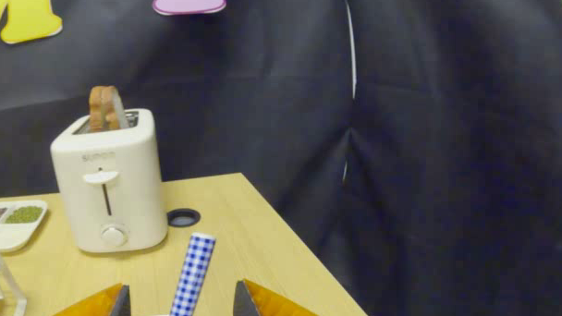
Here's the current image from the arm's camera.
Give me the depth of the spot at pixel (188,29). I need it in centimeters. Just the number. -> 57.7
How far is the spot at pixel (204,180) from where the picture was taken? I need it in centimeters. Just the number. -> 55.0
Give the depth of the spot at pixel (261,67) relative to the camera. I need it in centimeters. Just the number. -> 68.0
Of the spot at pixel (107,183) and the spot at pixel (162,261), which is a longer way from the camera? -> spot at pixel (162,261)
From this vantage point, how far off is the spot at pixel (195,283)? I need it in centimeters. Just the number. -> 11.7
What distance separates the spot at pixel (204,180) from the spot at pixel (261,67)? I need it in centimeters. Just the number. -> 33.8
